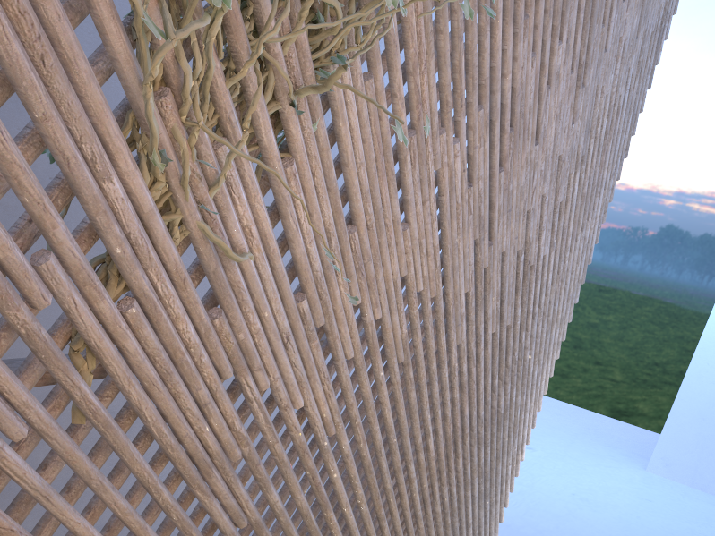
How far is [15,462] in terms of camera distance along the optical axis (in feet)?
3.45

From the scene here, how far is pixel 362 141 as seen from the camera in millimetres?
1836

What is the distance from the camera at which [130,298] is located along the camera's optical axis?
125 centimetres

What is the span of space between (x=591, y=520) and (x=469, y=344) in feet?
13.5

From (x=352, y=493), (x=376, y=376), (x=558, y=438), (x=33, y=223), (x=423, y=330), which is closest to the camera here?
(x=33, y=223)

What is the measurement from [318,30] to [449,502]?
8.45 ft

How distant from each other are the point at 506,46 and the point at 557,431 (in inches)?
306

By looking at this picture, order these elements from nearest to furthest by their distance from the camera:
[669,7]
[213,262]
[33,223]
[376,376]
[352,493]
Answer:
[33,223] < [213,262] < [376,376] < [352,493] < [669,7]

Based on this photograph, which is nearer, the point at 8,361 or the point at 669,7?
the point at 8,361

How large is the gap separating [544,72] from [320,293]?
1.43m

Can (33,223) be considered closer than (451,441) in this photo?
Yes

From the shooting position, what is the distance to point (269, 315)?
1603 mm

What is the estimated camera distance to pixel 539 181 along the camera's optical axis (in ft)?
10.4

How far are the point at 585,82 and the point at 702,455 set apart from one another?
246 inches

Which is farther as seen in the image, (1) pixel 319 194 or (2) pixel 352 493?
(2) pixel 352 493

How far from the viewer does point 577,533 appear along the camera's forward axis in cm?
585

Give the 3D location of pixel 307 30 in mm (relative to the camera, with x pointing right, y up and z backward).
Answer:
(-92, 399, -1562)

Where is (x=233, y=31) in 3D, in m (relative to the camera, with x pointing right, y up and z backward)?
(-0.20, 0.35, -1.36)

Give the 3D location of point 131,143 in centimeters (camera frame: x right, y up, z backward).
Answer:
(-35, 18, -126)

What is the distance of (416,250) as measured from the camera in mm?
2236

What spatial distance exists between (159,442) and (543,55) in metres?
1.99

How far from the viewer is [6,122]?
8.49 ft

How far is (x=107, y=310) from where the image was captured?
3.89 ft
